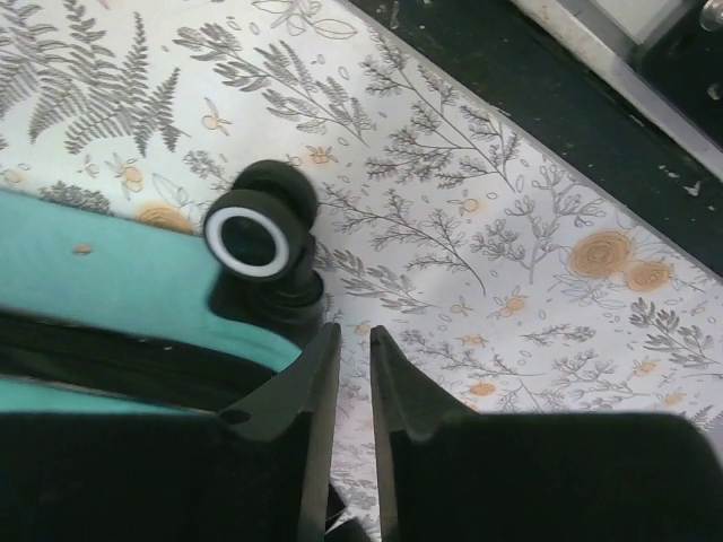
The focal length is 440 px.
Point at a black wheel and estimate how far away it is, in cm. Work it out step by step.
Pixel: (272, 177)
Edges: (244, 169), (317, 207)
Size in pixels = sqrt((317 - 244)**2 + (207 - 169)**2) = 82 px
Real size ~ 4.7 cm
Depth = focal length * real size / size in pixels = 440 * 4.7 / 82 = 25.2 cm
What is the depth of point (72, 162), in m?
0.268
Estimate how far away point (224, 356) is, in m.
0.216
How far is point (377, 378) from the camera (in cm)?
9.8
